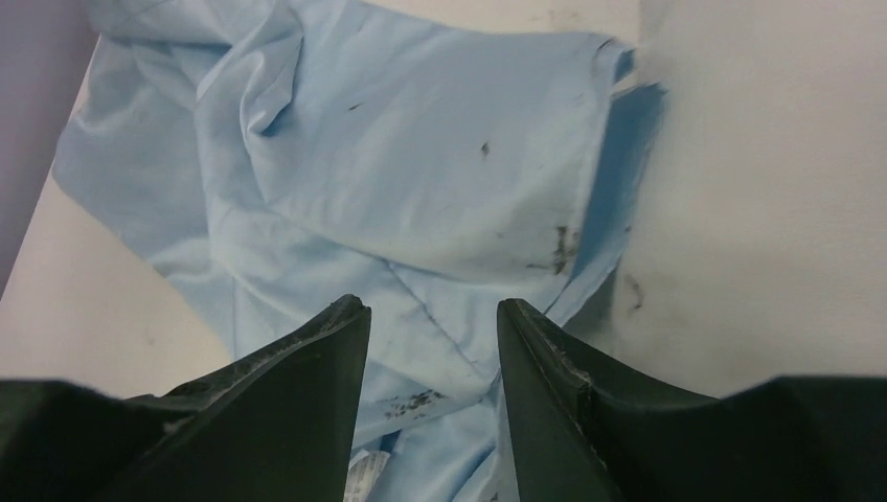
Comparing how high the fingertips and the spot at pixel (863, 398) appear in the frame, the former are higher.
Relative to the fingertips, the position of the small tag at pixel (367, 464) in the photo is lower.
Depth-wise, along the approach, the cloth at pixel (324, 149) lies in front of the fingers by 183 millimeters.
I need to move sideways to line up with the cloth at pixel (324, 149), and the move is 79 millimeters left.
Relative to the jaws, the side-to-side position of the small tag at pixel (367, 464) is 43 millimeters left.
